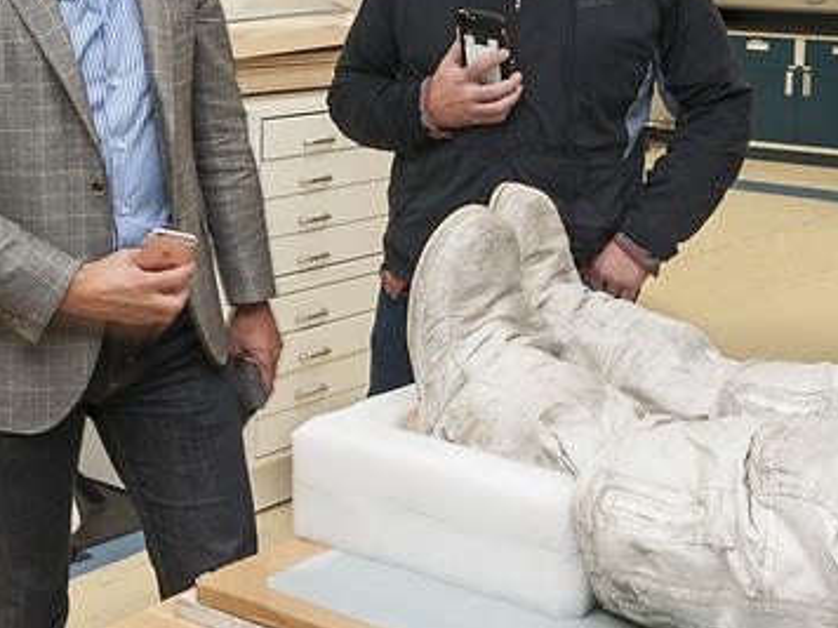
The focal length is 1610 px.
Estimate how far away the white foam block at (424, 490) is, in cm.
151.1
